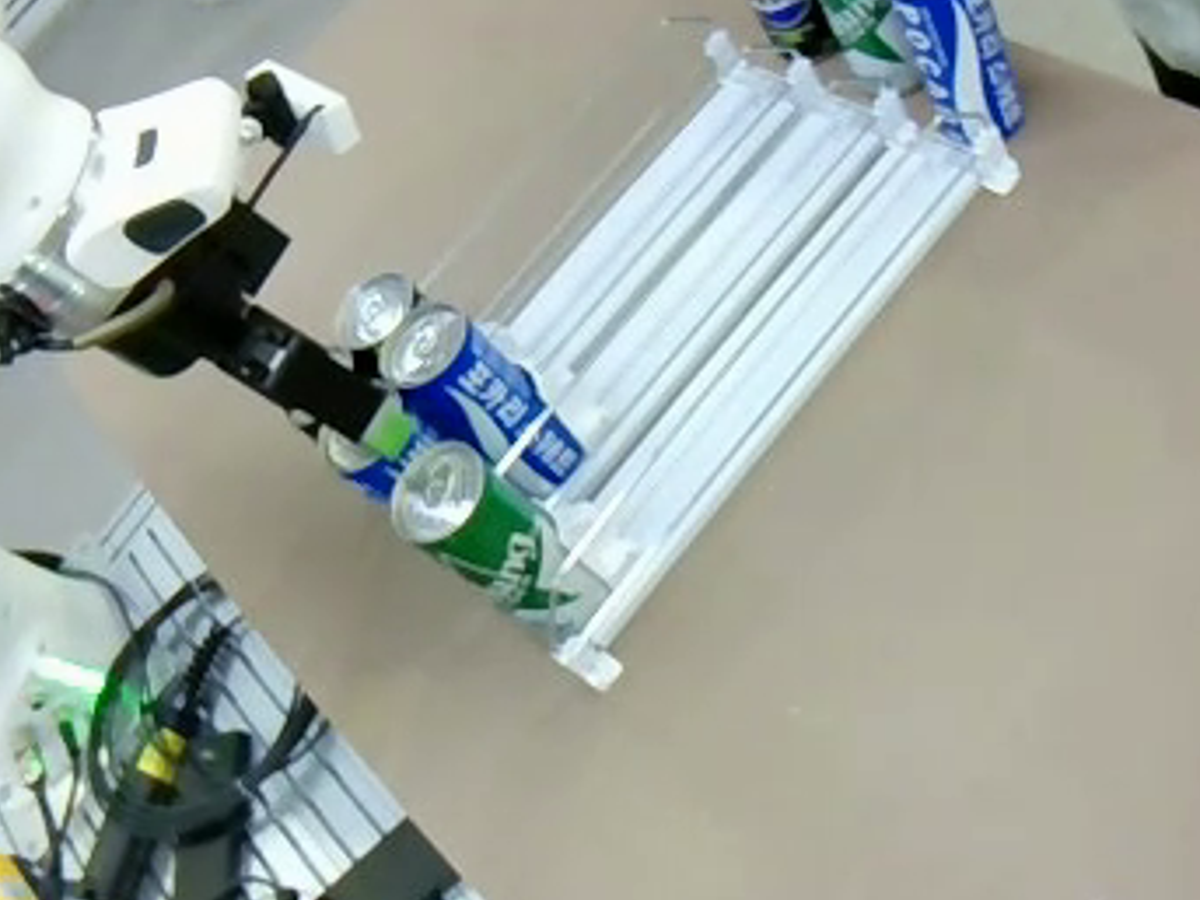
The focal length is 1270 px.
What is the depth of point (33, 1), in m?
3.61
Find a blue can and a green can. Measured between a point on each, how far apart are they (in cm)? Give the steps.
Blue can: pixel (470, 393), depth ≈ 63.5 cm
Green can: pixel (453, 509), depth ≈ 57.3 cm
Difference across the image ≈ 6.1 cm
Depth difference = 63.5 − 57.3 = 6.2 cm
Total distance = √(difference across the image² + depth difference²) = √(6.1² + 6.2²) = 8.7 cm
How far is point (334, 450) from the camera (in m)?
0.60
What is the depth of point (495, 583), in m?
0.61
